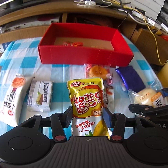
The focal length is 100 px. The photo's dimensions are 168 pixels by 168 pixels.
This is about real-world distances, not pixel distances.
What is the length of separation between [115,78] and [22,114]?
0.278 m

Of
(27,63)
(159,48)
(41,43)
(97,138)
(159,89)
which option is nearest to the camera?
(97,138)

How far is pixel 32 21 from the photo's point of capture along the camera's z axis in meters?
0.341

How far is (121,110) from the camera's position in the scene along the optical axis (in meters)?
0.234

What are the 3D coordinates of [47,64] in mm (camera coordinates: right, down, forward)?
(-113, -61, 282)

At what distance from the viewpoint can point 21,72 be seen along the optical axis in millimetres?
249

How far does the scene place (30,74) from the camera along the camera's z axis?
9.87 inches

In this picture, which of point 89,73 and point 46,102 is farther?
point 89,73

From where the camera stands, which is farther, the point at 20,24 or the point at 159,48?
the point at 159,48

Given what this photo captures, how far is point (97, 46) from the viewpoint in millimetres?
340

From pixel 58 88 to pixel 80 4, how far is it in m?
0.431

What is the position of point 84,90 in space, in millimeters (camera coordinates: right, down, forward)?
(1, 10, 164)

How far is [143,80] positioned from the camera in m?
0.305

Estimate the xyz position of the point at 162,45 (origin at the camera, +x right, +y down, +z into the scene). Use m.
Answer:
(0.531, -0.270, 0.461)

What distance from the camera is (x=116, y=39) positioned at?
368mm

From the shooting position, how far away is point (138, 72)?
32.4cm

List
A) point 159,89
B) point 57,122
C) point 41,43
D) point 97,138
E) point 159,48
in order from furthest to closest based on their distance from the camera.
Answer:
point 159,48 > point 41,43 > point 159,89 > point 57,122 > point 97,138

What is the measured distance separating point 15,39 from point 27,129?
19.18 inches

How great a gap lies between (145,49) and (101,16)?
0.340 m

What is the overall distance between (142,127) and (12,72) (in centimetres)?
33.8

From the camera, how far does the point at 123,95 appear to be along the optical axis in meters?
0.260

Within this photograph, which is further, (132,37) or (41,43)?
(132,37)

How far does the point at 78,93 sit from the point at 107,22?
1.601ft
